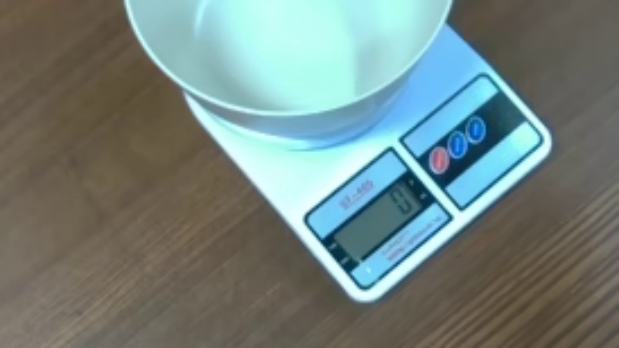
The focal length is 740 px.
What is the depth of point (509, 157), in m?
0.424
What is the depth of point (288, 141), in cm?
40.9
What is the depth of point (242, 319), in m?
0.427
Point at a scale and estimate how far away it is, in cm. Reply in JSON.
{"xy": [380, 195], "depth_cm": 41.9}
